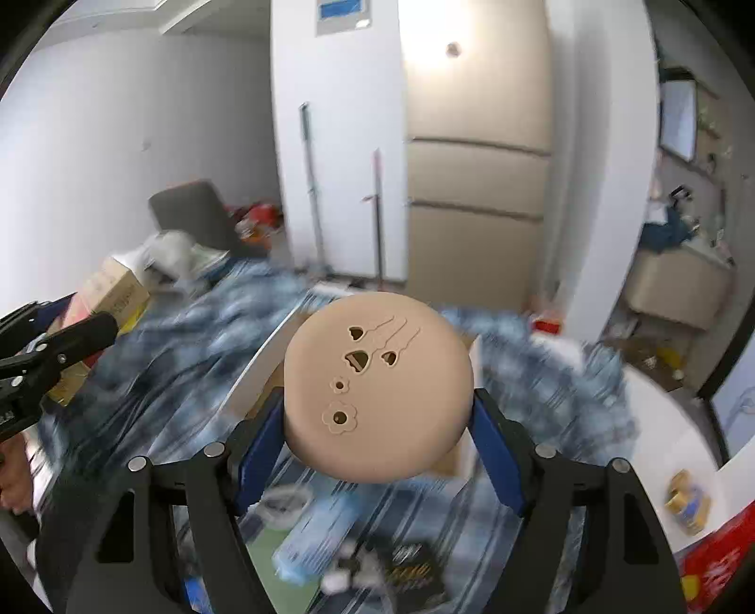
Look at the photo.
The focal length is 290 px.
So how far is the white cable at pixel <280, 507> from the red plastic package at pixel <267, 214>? 2999 millimetres
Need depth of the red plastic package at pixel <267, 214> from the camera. 2740 millimetres
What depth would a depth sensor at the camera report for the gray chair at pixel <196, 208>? 883 millimetres
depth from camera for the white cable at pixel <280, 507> 207 millimetres
